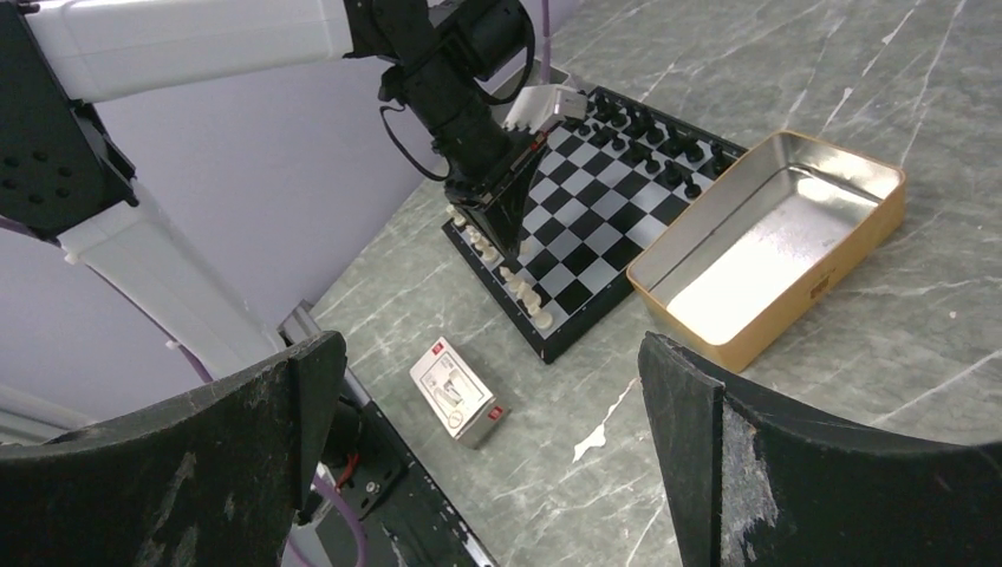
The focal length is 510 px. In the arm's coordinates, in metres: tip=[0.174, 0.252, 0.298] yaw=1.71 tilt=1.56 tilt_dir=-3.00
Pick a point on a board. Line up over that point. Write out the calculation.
Board: pixel (603, 203)
Spot straight below the gripper: (716, 547)
Offset right in the picture ~ -0.032 m
Offset up in the picture ~ 0.335 m
Picture right, in the arm's axes = (cos(yaw), sin(yaw)) = (cos(1.71), sin(1.71)) = (-0.139, 0.990)
Picture up, in the arm's axes = (-sin(yaw), cos(yaw)) = (-0.990, -0.139)
Move = offset right * picture right + offset up * picture up = -0.032 * (-0.139, 0.990) + 0.335 * (-0.990, -0.139) = (-0.327, -0.078) m
Target = tip + move = (0.174, 0.252) + (-0.327, -0.078) = (-0.153, 0.174) m
Length of the move = sqrt((-0.327)**2 + (-0.078)**2) = 0.336 m
Lined up to begin with (within 0.02 m)? 0.336 >= 0.02, so no
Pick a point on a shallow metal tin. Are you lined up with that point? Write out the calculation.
Shallow metal tin: pixel (801, 207)
Spot straight below the gripper: (716, 547)
Offset right in the picture ~ 0.137 m
Offset up in the picture ~ 0.253 m
Picture right, in the arm's axes = (cos(yaw), sin(yaw)) = (cos(1.71), sin(1.71)) = (-0.139, 0.990)
Picture up, in the arm's axes = (-sin(yaw), cos(yaw)) = (-0.990, -0.139)
Move = offset right * picture right + offset up * picture up = 0.137 * (-0.139, 0.990) + 0.253 * (-0.990, -0.139) = (-0.270, 0.100) m
Target = tip + move = (0.174, 0.252) + (-0.270, 0.100) = (-0.096, 0.352) m
Length of the move = sqrt((-0.270)**2 + 0.100**2) = 0.288 m
Lined up (within 0.02 m)? 0.288 >= 0.02, so no
